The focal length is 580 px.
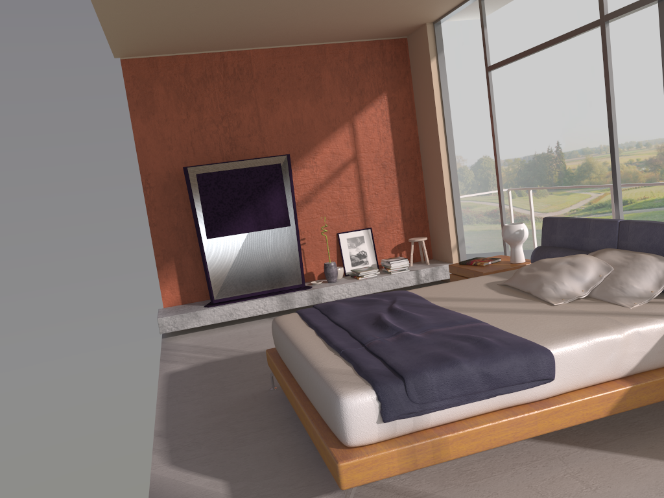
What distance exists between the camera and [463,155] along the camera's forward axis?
76.9ft

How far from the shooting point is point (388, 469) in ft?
8.20

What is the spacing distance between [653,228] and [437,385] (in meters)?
2.01

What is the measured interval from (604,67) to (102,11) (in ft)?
13.5

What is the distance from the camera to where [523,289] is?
3.83m

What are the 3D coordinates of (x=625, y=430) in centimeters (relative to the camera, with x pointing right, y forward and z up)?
(153, 300, -95)

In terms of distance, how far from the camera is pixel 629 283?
3.34m

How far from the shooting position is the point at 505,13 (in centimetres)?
2195

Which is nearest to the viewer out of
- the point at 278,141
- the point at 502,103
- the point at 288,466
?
the point at 288,466

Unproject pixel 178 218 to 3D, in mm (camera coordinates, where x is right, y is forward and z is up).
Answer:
(-1801, 6755, 362)

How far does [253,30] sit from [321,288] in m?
2.92

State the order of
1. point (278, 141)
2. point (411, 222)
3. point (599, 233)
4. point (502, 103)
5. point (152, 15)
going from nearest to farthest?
1. point (599, 233)
2. point (152, 15)
3. point (278, 141)
4. point (411, 222)
5. point (502, 103)

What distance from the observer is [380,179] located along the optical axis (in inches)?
290

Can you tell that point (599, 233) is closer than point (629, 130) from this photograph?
Yes

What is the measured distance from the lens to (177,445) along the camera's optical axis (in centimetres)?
357

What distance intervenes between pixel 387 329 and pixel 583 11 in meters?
21.7

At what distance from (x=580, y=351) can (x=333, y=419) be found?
1248mm

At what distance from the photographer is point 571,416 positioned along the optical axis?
2733 mm

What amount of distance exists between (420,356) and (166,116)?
4.95 metres

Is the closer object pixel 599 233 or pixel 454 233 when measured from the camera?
pixel 599 233

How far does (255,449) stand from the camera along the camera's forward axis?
3.37 meters

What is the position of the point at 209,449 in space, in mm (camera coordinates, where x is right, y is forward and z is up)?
(-737, 3449, -1204)

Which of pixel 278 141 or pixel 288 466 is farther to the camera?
pixel 278 141
